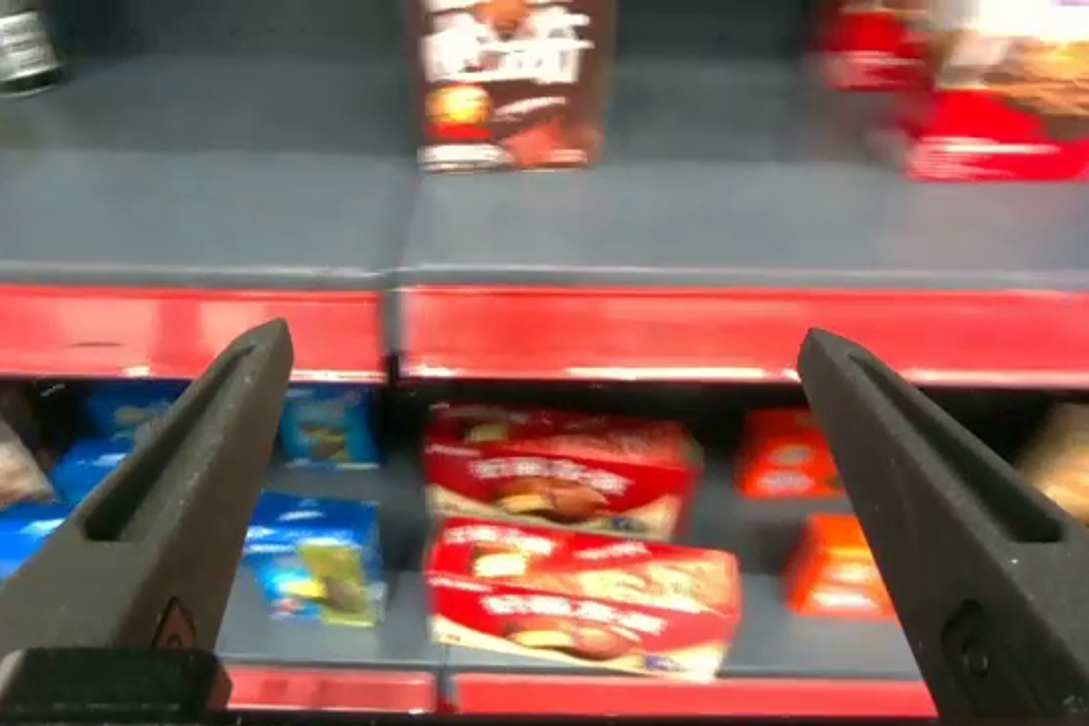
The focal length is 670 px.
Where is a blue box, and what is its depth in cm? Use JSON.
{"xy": [314, 563], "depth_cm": 54.2}
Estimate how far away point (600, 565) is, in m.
0.519
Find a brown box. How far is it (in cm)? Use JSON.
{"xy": [509, 53], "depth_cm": 34.0}
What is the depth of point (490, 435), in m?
0.611
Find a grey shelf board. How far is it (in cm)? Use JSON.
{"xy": [745, 193], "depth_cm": 35.9}
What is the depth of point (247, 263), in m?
0.307
